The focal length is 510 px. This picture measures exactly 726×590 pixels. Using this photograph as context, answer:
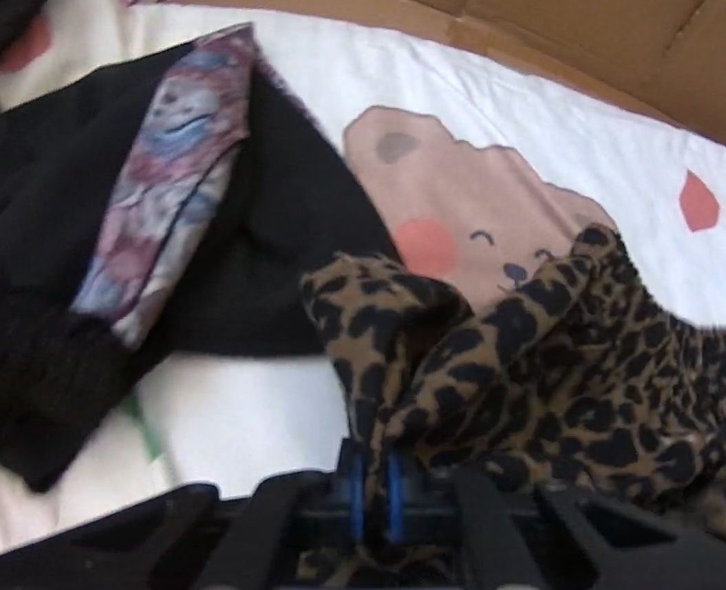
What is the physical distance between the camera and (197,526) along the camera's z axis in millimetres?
83

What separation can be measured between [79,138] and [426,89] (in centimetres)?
25.9

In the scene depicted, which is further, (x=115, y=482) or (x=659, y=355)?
(x=659, y=355)

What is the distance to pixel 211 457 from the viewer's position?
0.723 ft

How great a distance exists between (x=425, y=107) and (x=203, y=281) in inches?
8.63

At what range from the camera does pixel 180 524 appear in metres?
0.081

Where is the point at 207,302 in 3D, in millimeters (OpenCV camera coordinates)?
(-75, 3, 236)

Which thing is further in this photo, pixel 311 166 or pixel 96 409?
pixel 311 166

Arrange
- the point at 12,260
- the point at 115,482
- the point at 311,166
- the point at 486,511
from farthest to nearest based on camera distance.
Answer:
the point at 311,166 → the point at 115,482 → the point at 12,260 → the point at 486,511

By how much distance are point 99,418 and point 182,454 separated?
0.142ft

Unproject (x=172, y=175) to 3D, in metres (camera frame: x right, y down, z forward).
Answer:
(-0.087, -0.056, 0.217)

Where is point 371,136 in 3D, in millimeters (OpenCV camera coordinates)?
(5, -107, 331)

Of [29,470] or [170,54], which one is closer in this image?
[29,470]

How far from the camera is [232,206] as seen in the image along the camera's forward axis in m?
0.245

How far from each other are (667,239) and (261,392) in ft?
1.132

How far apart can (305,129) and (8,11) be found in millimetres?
220

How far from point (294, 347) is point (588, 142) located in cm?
31.6

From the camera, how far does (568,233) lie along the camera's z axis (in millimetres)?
336

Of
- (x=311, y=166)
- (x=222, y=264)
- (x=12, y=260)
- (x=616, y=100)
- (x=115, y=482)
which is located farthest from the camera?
(x=616, y=100)

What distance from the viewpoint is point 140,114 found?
0.731 feet

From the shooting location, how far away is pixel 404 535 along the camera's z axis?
95 millimetres

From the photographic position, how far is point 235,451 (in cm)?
22.5

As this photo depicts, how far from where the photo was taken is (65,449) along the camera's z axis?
19.6 cm
